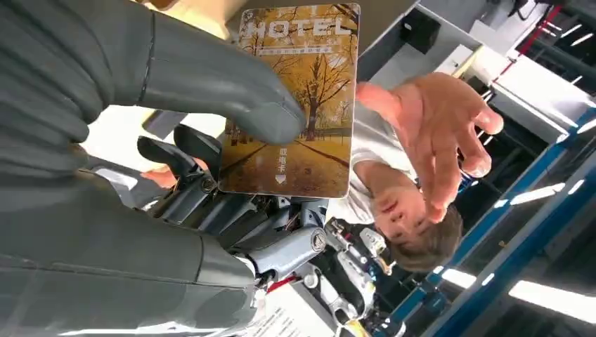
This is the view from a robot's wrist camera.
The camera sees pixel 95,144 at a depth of 47.0cm.
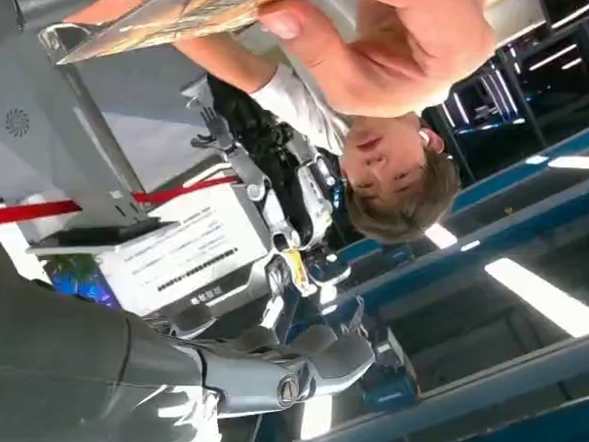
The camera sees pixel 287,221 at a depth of 200.0cm.
